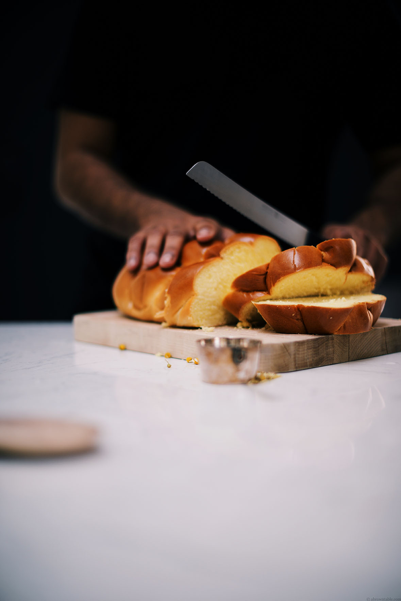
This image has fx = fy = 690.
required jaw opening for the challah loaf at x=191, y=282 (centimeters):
10.7
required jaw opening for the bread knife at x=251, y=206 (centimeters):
2.7
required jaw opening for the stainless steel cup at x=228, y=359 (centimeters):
5.7
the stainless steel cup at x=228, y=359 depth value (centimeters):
65.9
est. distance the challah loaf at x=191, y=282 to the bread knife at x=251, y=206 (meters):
0.122
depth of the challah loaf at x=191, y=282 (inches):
33.1
